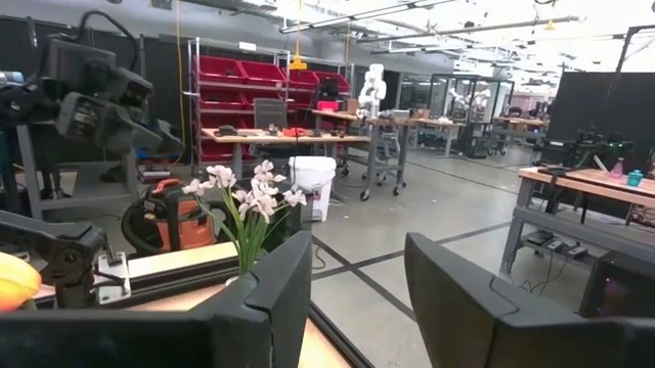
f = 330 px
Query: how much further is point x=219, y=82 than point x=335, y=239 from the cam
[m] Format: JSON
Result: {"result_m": 0.92}
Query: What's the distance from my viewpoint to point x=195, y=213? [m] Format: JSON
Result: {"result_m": 2.13}
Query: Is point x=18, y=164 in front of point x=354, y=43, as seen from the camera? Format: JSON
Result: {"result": true}
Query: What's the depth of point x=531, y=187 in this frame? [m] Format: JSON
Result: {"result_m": 2.34}
